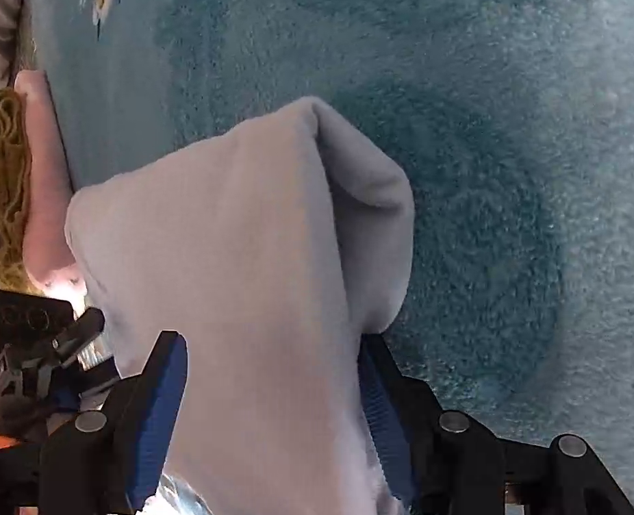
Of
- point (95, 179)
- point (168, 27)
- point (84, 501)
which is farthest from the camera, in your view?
point (95, 179)

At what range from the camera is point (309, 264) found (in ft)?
0.33

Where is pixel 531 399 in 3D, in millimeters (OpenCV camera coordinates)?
(51, 34, 86)

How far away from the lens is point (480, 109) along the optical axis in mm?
77

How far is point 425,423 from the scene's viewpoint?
81mm

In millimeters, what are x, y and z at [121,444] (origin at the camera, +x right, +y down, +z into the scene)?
(-37, 37, 70)

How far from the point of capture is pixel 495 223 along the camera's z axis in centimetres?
8.3

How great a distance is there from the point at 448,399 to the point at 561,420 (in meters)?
0.03

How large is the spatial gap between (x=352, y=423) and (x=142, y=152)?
166 mm

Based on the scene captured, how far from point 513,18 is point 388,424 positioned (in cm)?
8.8

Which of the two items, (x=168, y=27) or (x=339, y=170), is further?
(x=168, y=27)

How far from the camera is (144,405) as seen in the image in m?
0.08

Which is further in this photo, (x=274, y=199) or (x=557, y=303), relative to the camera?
(x=274, y=199)

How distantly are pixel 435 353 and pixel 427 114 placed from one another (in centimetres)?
5.9

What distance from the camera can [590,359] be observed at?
0.240 feet

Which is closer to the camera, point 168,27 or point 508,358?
point 508,358

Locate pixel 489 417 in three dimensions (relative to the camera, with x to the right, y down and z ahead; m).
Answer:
(0.045, 0.041, 0.096)

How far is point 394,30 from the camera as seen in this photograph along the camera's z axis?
84mm

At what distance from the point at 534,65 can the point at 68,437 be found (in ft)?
0.38

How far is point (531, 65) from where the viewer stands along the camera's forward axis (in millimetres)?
66

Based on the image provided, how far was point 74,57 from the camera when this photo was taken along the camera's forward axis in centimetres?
24.9

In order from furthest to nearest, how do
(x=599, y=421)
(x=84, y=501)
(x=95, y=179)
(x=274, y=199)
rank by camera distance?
(x=95, y=179)
(x=274, y=199)
(x=599, y=421)
(x=84, y=501)

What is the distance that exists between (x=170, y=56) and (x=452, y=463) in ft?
0.56
